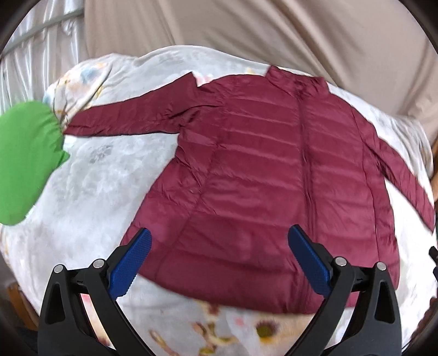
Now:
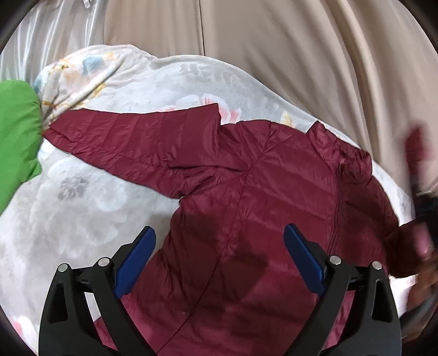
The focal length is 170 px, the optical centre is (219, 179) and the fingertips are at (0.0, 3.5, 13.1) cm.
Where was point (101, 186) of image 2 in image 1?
[123, 143]
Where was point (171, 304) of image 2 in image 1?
[187, 187]
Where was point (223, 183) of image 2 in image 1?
[207, 114]
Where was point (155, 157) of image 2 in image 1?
[158, 115]
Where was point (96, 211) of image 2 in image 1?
[123, 157]
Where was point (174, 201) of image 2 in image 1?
[177, 134]
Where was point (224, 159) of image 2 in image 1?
[204, 101]
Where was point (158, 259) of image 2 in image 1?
[172, 162]
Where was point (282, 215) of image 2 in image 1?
[255, 126]
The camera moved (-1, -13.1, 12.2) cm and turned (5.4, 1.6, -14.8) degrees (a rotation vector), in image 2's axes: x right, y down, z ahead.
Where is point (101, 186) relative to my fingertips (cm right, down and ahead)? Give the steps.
Match in image 1: (123, 143)
Lens distortion: too large to triangulate
Depth by eye ≈ 25.7 cm
Right of the camera ≈ -21.8 cm
Down from the camera ≈ 1.3 cm
Offset = (right, down, depth) − fingertips = (-21.8, 1.3, 25.7) − (0.0, 3.5, 13.1) = (-21.8, -2.2, 12.6) cm
Between the fingers? no
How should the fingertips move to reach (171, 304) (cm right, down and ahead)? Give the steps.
Match in image 1: (187, 187)
Lens distortion: too large to triangulate
Depth by eye ≈ 16.2 cm
Right of the camera ≈ -5.9 cm
Down from the camera ≈ 15.5 cm
Offset = (right, down, depth) − fingertips = (-5.9, 15.5, 16.2) − (0.0, 3.5, 13.1) = (-5.9, 12.0, 3.1) cm
Between the fingers? no
